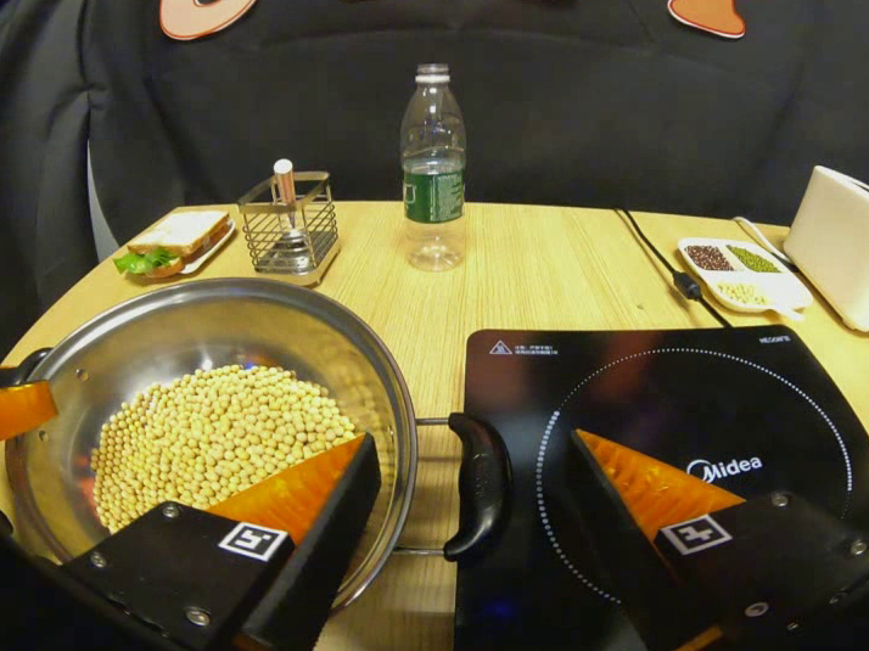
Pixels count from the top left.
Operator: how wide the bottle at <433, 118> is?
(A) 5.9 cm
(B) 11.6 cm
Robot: (A)
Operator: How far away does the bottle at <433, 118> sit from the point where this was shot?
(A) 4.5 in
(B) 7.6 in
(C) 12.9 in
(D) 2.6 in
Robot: (C)
